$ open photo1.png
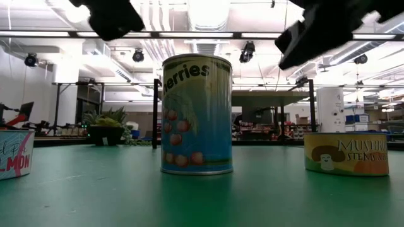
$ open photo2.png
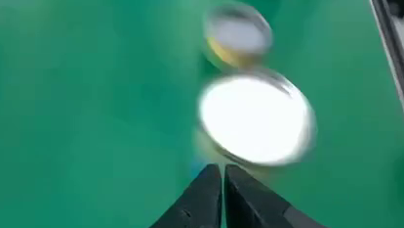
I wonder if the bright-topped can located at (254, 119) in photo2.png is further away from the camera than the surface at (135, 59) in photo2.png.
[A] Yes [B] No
B
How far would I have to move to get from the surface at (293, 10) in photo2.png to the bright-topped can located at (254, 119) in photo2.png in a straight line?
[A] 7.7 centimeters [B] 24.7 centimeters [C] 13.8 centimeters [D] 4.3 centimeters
B
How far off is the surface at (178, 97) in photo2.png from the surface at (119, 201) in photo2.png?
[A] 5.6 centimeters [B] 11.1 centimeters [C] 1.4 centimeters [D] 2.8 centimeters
B
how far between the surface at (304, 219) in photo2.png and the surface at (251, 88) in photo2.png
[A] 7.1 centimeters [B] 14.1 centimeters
B
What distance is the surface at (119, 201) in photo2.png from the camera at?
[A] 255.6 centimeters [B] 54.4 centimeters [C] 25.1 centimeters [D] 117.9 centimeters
C
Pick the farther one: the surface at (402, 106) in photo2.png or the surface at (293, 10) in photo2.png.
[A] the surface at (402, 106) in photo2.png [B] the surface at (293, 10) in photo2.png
B
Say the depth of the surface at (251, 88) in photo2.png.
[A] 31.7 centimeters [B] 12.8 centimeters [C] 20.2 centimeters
C
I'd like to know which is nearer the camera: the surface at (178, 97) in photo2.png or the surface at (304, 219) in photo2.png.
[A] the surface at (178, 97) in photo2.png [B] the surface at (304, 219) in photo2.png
B
